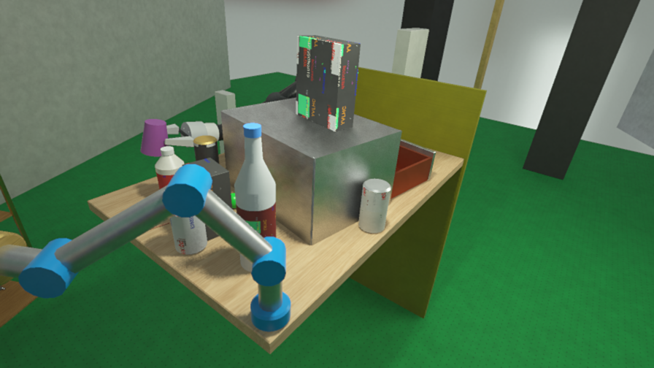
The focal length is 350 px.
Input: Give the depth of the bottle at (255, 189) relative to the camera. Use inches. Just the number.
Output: 24.5
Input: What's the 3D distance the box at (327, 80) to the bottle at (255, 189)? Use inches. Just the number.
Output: 13.3
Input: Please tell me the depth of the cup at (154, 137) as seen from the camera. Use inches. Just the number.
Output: 40.5
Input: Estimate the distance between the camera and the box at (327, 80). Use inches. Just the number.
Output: 31.9
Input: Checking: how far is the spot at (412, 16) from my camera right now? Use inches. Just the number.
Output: 93.1
